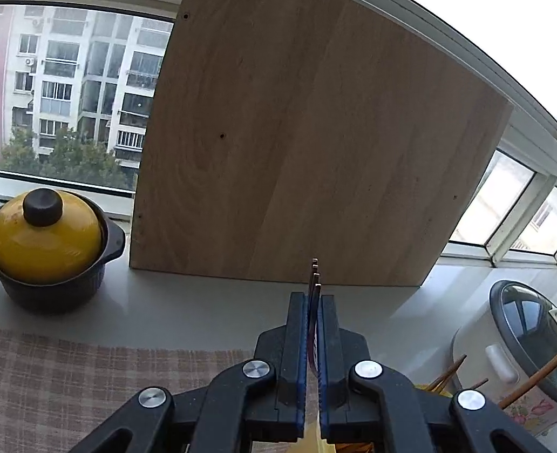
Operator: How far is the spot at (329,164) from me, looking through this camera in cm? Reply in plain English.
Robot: That's 43.4 centimeters.
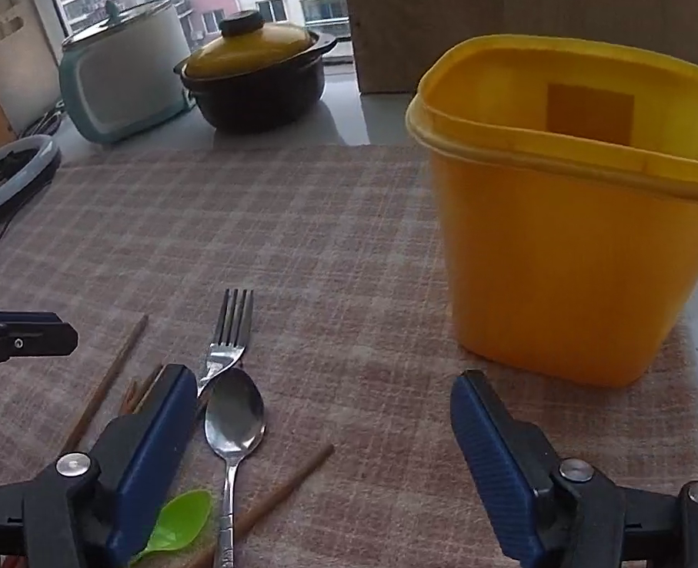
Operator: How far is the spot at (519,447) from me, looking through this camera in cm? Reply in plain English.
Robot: That's 8.8 centimeters.
